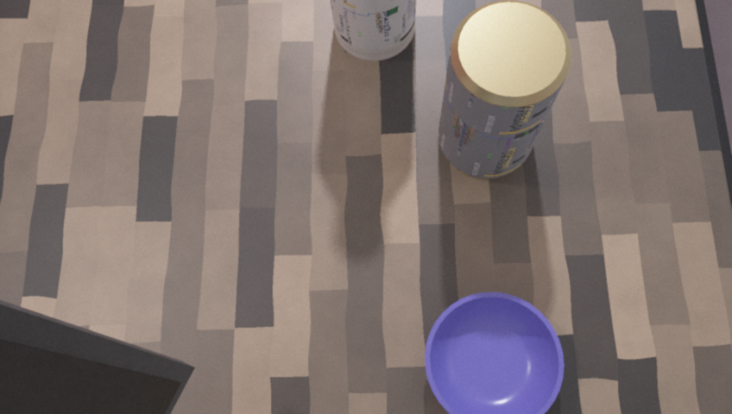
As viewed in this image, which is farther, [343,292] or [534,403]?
[343,292]

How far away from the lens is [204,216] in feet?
1.62

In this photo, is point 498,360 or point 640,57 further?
point 640,57

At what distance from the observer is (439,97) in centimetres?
51.6

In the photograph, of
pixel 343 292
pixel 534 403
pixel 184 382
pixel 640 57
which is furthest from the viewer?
pixel 640 57

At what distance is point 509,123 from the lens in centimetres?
40.3

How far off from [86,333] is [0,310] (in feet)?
0.18

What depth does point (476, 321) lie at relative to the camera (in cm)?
45.9

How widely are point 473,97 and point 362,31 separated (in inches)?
5.20

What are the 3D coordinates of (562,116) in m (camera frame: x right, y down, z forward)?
(0.140, -0.064, 0.507)

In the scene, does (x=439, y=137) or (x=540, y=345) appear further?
(x=439, y=137)

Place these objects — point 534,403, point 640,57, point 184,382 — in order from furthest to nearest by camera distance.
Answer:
point 640,57, point 534,403, point 184,382

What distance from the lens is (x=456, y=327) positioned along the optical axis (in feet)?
1.50

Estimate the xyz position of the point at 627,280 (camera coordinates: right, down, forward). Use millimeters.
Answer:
(173, 49, 470)

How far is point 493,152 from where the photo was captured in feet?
1.46

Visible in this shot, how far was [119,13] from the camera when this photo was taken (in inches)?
21.54

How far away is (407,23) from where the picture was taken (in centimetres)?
50.0

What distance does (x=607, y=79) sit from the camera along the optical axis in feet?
1.69

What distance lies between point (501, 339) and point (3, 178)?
14.38 inches

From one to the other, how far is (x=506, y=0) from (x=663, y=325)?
23.1 centimetres

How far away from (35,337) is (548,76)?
281 millimetres

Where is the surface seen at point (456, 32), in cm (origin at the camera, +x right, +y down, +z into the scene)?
(5.0, -9.7, 39.6)

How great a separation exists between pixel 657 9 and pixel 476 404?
1.047ft
